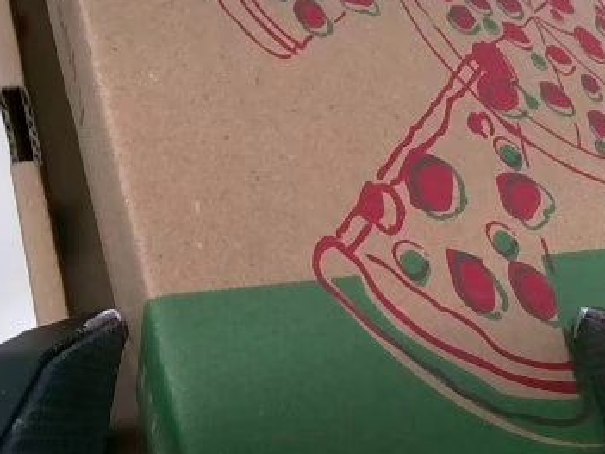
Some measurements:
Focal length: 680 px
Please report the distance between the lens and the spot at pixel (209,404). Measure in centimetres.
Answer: 7.8
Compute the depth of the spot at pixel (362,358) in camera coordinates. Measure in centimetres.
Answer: 8.9
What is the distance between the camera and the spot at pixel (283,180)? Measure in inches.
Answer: 3.9
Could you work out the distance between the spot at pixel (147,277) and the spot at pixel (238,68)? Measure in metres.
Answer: 0.039
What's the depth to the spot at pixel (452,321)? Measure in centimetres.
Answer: 9.8
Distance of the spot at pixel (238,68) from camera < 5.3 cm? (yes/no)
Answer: No.
